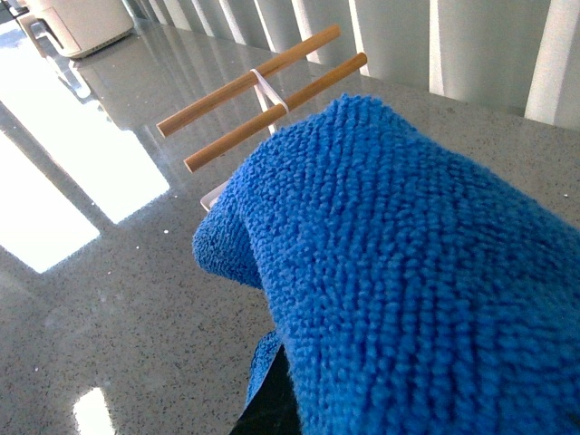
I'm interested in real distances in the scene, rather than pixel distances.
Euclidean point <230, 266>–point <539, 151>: 17.5 in
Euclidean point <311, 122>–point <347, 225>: 1.0 in
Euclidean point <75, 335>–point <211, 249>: 15.6 in
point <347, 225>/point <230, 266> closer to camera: point <347, 225>
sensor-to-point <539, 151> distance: 16.0 in
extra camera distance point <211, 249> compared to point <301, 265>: 1.0 in
